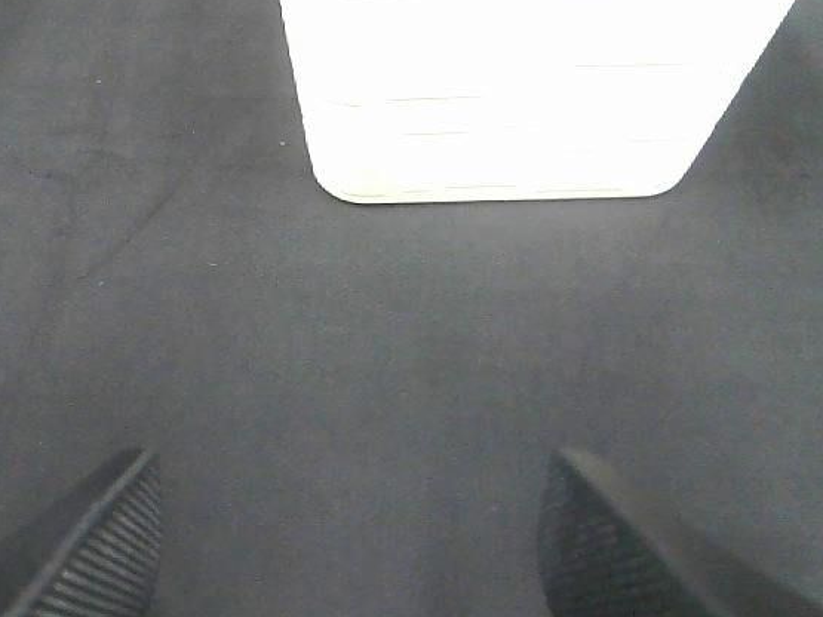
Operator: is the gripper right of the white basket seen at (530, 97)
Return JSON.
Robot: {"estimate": false}
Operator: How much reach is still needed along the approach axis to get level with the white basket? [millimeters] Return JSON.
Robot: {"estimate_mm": 260}
